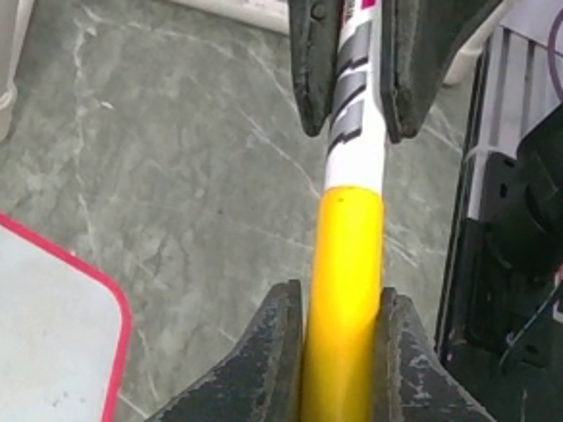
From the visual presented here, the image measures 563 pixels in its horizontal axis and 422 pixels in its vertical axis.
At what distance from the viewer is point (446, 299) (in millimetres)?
617

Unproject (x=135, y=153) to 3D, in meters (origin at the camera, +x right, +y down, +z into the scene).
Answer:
(-0.101, -0.041, 0.607)

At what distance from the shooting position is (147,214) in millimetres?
580

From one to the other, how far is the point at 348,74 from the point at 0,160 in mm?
469

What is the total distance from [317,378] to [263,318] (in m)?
0.012

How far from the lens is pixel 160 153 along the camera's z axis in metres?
0.615

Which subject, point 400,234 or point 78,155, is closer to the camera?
point 78,155

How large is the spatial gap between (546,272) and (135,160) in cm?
31.7

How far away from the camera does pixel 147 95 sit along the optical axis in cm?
64.2

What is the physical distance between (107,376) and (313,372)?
36.6 centimetres

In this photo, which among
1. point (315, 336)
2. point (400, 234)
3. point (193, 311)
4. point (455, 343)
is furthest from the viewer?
point (400, 234)

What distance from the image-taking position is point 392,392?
9.3 centimetres

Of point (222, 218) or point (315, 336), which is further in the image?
point (222, 218)

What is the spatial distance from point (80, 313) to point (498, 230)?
32.2cm

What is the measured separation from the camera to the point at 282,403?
0.094 meters

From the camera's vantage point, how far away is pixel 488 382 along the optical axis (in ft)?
1.898

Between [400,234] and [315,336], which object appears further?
[400,234]

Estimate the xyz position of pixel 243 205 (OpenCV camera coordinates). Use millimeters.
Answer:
(-25, -4, 612)

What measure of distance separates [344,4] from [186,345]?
410 mm

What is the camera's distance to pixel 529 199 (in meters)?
0.598

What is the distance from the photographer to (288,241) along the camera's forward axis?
60.5 centimetres

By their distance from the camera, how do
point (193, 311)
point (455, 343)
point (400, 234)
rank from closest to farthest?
point (193, 311)
point (455, 343)
point (400, 234)

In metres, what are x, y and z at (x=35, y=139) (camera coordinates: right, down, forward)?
(-0.164, -0.048, 0.587)
